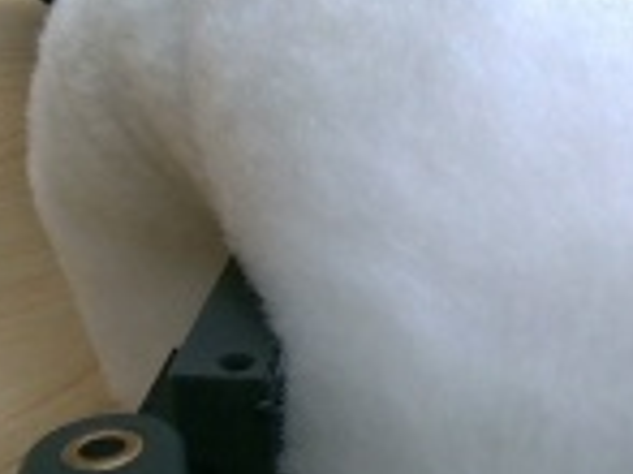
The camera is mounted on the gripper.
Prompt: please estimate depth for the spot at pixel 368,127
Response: 0.079 m

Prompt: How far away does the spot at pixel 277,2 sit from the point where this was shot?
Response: 0.083 m

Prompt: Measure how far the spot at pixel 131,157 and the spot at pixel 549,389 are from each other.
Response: 0.049 m

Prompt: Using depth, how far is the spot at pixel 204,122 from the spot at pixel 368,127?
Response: 0.017 m

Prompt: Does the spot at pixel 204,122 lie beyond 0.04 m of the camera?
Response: yep

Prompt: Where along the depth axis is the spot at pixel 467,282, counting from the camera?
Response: 0.075 m

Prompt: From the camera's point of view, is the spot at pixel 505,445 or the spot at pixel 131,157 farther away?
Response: the spot at pixel 131,157

